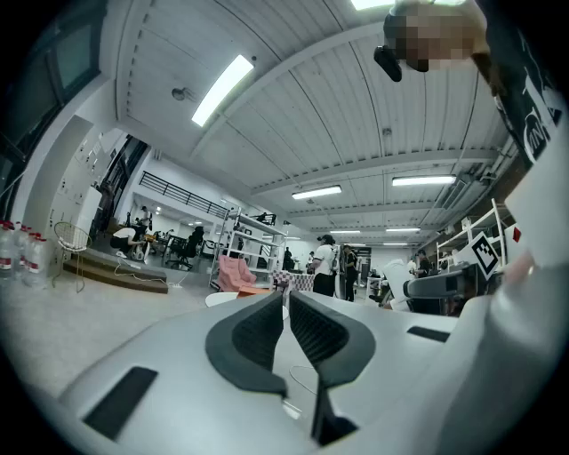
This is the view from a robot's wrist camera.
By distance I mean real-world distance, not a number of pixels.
[INFO] pixel (281, 127) ↔ pixel (215, 132) distance: 1.23 m
[INFO] pixel (215, 132) camera range: 2.00 m
[INFO] nearer to lens (pixel (372, 242) / pixel (196, 289)): Pixel (196, 289)
[INFO] distance camera to pixel (236, 267): 2.73 m
[INFO] depth to pixel (196, 167): 2.68 m
[INFO] pixel (293, 157) camera range: 2.46 m
